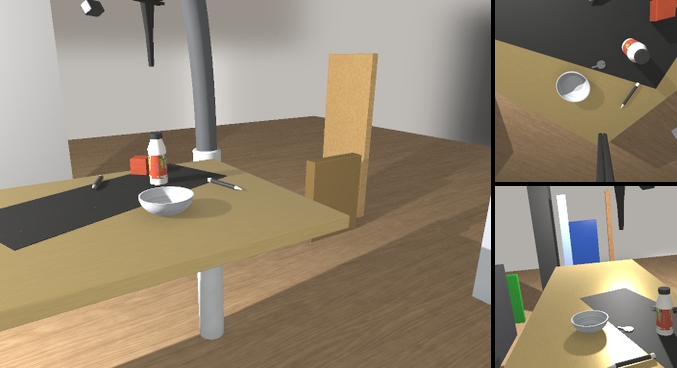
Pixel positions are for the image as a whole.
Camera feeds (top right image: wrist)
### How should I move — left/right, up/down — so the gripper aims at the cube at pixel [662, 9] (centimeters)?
right by 14.4, up by 14.5

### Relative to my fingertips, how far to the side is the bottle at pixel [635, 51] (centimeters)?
right by 7.9

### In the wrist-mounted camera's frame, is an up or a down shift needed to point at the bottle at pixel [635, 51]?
up

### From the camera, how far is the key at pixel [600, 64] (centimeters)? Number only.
39.5

